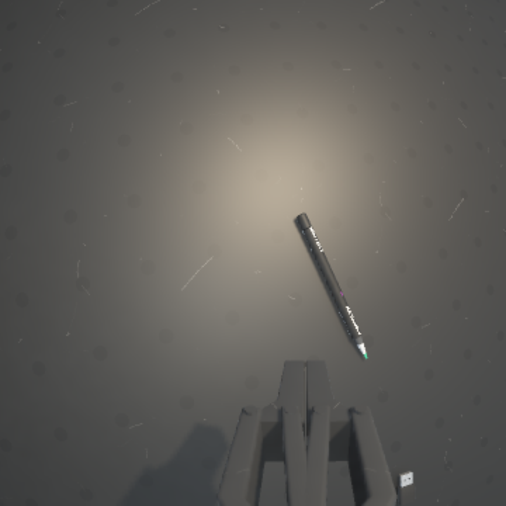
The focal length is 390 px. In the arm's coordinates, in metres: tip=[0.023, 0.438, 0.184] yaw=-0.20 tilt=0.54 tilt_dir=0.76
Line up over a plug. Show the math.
Plug: at (405, 488)
Spot straight below the gripper: (256, 356)
Gap right in the picture: about 0.130 m
Gap up in the picture: about -0.131 m
Picture right, in the arm's axes = (cos(yaw), sin(yaw)) = (cos(-0.20), sin(-0.20)) = (0.980, -0.199)
Picture up, in the arm's axes = (-sin(yaw), cos(yaw)) = (0.199, 0.980)
Move = gap right * picture right + gap up * picture up = 0.130 * (0.980, -0.199) + (-0.131) * (0.199, 0.980) = (0.101, -0.154) m
Target = tip + move = (0.023, 0.438) + (0.101, -0.154) = (0.124, 0.284) m
Distance to move = sqrt(0.101^2 + (-0.154)^2) = 0.184 m
Lined up already (within 0.02 m)? 0.184 >= 0.02, so no
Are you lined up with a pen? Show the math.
Pen: at (331, 280)
Spot straight below the gripper: (256, 356)
Gap right in the picture: about 0.057 m
Gap up in the picture: about 0.057 m
Picture right, in the arm's axes = (cos(yaw), sin(yaw)) = (cos(-0.20), sin(-0.20)) = (0.980, -0.199)
Picture up, in the arm's axes = (-sin(yaw), cos(yaw)) = (0.199, 0.980)
Move = gap right * picture right + gap up * picture up = 0.057 * (0.980, -0.199) + 0.057 * (0.199, 0.980) = (0.067, 0.045) m
Target = tip + move = (0.023, 0.438) + (0.067, 0.045) = (0.090, 0.483) m
Distance to move = sqrt(0.067^2 + 0.045^2) = 0.081 m
Lined up (within 0.02 m)? 0.081 >= 0.02, so no
